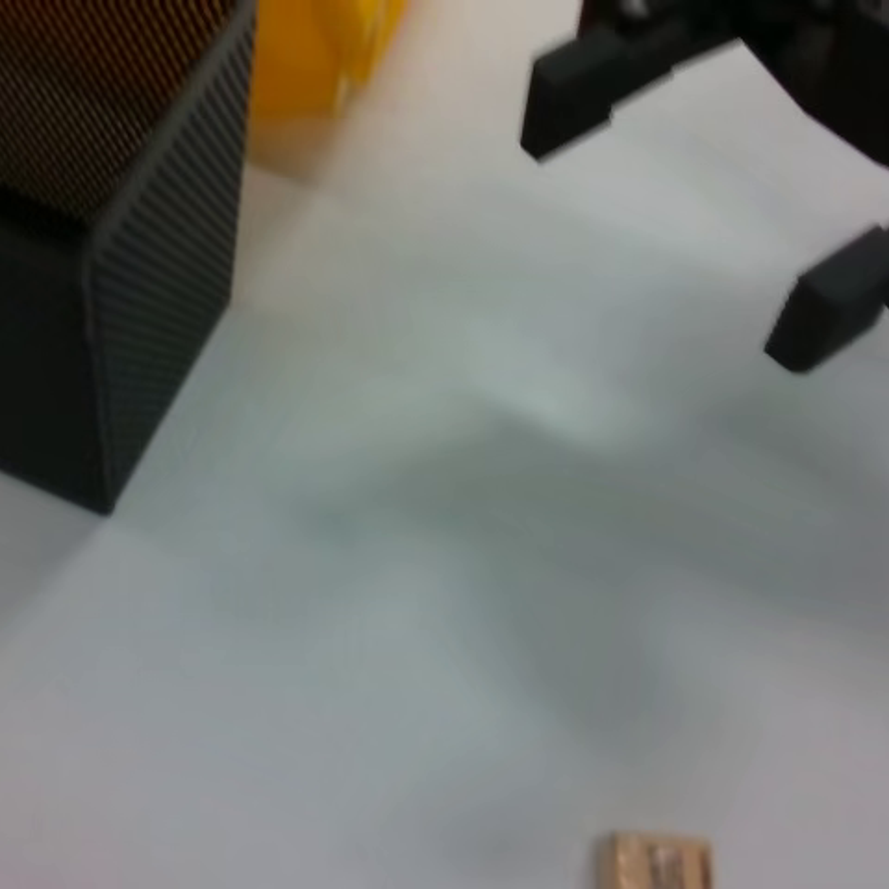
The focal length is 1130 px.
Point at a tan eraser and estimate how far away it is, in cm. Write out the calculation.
Pixel: (658, 863)
Opposite edges: (595, 860), (712, 860)
Size in pixels = 712 − 595 = 117 px
Real size ≈ 2.5 cm
Distance from the camera = focal length × real size ÷ size in pixels = 1130 × 2.5 ÷ 117 = 24.1 cm
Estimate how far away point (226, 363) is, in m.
0.298
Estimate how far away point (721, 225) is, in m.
0.334
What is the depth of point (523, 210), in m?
0.330
